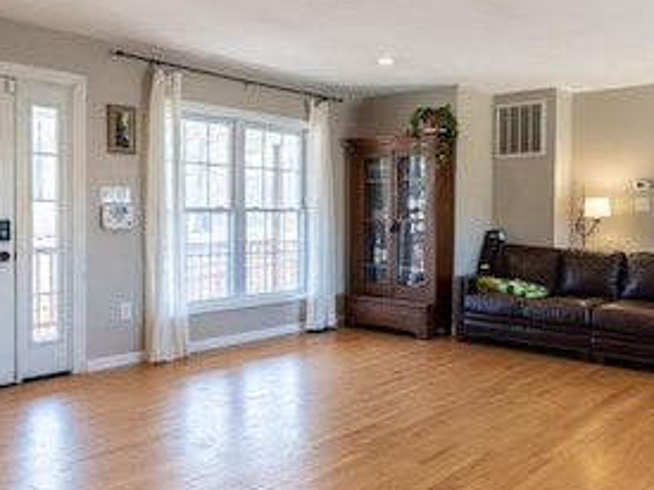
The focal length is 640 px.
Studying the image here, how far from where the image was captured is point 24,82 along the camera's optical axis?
461 centimetres

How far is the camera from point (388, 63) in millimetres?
5117

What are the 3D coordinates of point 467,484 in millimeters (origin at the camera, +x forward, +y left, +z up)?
(2718, -622, -1027)

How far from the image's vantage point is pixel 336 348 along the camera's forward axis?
18.2 feet

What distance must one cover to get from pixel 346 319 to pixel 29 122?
3318 mm

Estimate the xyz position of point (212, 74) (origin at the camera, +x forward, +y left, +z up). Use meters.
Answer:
(5.48, 0.88, 1.41)

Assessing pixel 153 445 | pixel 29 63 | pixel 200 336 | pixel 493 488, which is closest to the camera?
pixel 493 488

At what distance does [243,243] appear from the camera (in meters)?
5.89

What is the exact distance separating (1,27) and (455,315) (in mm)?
4016

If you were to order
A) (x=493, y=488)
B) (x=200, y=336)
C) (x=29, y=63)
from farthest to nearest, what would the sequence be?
1. (x=200, y=336)
2. (x=29, y=63)
3. (x=493, y=488)

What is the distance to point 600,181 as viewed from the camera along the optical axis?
19.5ft

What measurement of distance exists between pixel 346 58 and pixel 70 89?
6.44 feet

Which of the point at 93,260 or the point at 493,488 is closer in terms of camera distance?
the point at 493,488

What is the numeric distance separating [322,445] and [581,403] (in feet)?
5.41

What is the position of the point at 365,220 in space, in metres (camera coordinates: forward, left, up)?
(6.50, -0.44, 0.26)

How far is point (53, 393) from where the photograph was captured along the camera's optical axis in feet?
14.6

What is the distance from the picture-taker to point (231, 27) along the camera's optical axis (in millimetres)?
4349

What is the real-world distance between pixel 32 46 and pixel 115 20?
65 cm

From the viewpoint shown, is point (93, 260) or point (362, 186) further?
point (362, 186)

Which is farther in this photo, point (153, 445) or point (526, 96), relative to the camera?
point (526, 96)

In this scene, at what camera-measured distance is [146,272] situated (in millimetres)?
5208

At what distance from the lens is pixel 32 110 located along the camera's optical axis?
466 cm

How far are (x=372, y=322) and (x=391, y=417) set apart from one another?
2.71 m
